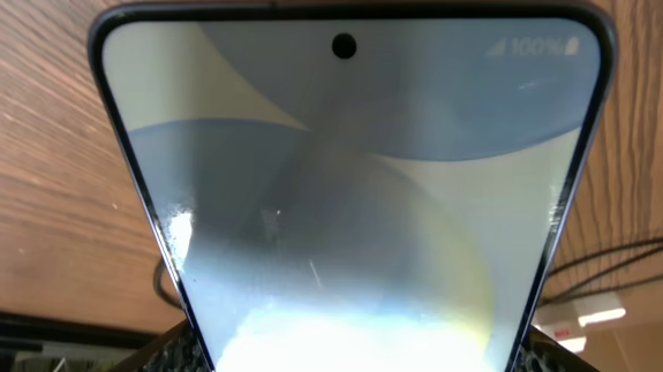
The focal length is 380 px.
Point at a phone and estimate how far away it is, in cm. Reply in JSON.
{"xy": [355, 138], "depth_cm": 6.0}
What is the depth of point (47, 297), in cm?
28.2
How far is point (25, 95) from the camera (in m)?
0.123
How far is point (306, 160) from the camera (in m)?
0.062
